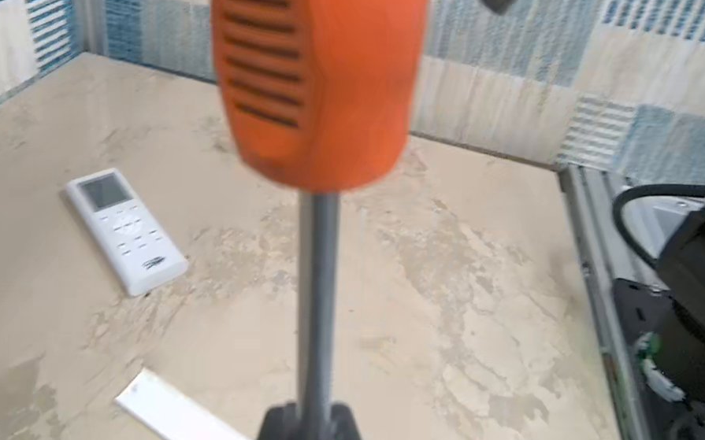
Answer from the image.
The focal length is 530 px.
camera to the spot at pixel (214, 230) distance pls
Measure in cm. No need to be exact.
53 cm
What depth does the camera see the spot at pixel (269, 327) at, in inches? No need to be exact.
18 in
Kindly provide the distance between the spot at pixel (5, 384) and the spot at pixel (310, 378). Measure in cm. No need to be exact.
39 cm
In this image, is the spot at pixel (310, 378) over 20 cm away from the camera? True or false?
false
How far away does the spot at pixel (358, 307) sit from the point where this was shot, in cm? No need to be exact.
50 cm
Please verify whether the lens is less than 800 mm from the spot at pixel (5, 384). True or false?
true
